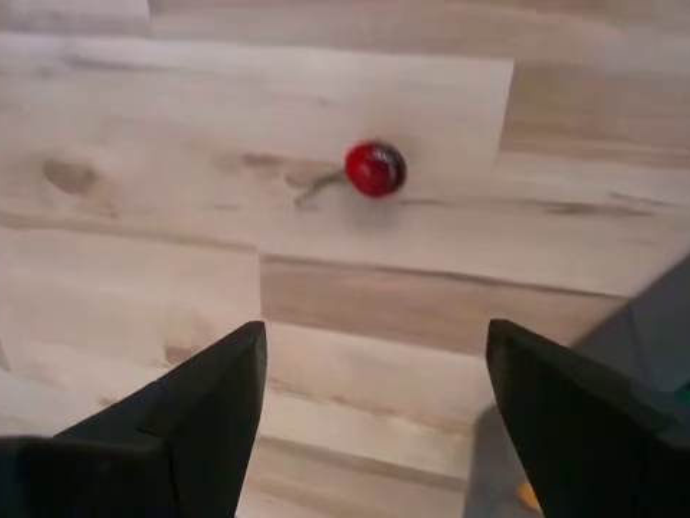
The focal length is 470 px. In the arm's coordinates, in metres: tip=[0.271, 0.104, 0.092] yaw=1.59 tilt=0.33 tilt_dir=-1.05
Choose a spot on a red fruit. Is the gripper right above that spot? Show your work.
Red fruit: pixel (375, 164)
Going straight down, the gripper lands at: (433, 189)
Offset right in the image ≈ -0.021 m
Offset up in the image ≈ 0.014 m
Image right, in the arm's axes = (cos(yaw), sin(yaw)) = (cos(1.59), sin(1.59)) = (-0.019, 1.000)
Image up, in the arm's axes = (-sin(yaw), cos(yaw)) = (-1.000, -0.019)
Move = offset right * image right + offset up * image up = -0.021 * (-0.019, 1.000) + 0.014 * (-1.000, -0.019) = (-0.014, -0.021) m
Target = tip + move = (0.271, 0.104) + (-0.014, -0.021) = (0.257, 0.083) m
Distance to move = sqrt((-0.014)^2 + (-0.021)^2) = 0.025 m
Lined up (within 0.02 m)? 0.025 >= 0.02, so no
